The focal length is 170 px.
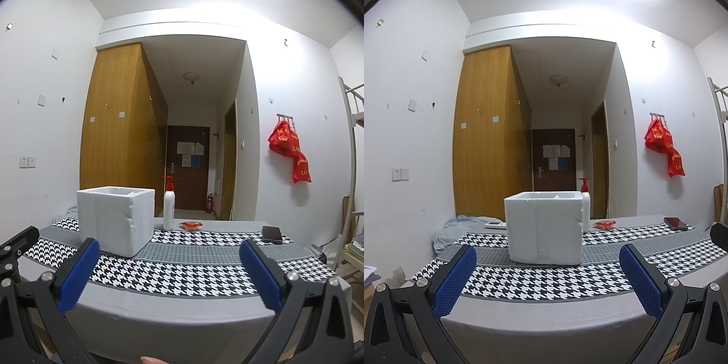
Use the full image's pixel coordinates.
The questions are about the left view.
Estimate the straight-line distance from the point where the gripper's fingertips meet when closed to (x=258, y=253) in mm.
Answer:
67

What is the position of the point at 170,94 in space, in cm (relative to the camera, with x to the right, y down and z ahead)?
(-21.5, -189.5, 336.7)

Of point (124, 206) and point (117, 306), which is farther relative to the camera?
point (124, 206)

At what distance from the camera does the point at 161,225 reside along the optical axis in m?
0.674

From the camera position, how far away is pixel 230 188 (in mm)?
3021

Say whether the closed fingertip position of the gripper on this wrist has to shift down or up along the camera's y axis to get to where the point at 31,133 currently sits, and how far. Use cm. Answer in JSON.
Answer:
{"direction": "up", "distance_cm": 45.1}

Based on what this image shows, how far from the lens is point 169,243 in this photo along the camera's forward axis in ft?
1.650

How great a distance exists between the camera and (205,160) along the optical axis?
4133mm

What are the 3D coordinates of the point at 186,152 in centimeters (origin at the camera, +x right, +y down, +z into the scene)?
(9.6, -71.9, 414.7)

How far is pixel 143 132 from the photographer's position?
2.149 m

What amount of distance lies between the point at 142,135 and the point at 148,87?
73.0cm

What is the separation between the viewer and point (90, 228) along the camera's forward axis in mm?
400

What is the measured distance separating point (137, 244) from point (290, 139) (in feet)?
5.072

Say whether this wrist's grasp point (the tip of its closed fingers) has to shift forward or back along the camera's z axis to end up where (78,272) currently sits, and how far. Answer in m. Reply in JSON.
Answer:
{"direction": "back", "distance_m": 0.054}

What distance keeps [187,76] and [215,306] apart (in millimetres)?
3015

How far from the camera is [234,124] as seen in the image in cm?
277.8

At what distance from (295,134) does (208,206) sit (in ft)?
9.327

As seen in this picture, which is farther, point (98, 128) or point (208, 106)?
point (208, 106)

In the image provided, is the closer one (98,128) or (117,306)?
(117,306)

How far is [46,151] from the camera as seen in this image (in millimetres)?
1121

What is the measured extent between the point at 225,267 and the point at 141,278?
198mm

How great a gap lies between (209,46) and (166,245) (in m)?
2.265

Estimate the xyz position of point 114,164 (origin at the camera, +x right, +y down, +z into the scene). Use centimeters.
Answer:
(-67.8, -18.1, 164.8)

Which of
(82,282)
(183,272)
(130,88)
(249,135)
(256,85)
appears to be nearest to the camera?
(82,282)

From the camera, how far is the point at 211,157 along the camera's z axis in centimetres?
411.9

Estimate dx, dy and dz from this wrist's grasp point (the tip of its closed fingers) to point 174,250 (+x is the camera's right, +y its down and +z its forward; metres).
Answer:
(-0.012, 0.151, 0.331)

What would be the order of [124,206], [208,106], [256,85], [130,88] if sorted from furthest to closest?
[208,106] > [130,88] > [256,85] > [124,206]
